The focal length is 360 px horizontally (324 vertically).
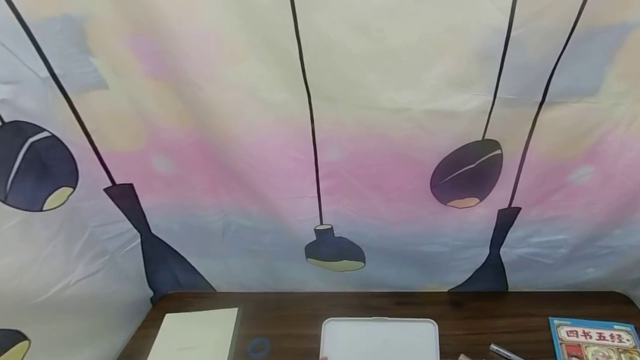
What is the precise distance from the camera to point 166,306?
0.753 m

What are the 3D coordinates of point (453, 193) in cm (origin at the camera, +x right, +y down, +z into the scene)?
(19.7, 2.1, 50.1)

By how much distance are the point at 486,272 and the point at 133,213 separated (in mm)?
631

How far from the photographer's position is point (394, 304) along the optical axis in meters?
0.707

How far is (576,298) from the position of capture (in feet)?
2.145

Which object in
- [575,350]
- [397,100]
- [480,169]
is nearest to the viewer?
[397,100]

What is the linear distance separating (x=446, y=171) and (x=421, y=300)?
0.375 m

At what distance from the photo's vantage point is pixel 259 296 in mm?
779

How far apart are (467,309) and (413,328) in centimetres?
16.0

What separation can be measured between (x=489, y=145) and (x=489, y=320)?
1.348 feet

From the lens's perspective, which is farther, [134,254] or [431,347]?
[134,254]

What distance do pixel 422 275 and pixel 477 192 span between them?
9.32 inches

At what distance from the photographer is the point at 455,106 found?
410mm

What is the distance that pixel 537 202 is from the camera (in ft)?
1.666

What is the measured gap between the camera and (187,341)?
26.73 inches

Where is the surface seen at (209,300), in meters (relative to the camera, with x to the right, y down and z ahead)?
(-0.226, 0.279, 0.773)

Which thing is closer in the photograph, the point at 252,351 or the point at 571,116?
the point at 571,116

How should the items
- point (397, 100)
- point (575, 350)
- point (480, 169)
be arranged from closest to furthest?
point (397, 100)
point (480, 169)
point (575, 350)

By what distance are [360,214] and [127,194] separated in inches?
14.54

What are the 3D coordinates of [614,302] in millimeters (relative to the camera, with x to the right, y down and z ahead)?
(595, 275, 624)

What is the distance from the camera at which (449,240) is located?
0.562 metres

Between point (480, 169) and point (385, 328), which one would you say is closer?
point (480, 169)

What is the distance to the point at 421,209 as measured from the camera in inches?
20.58
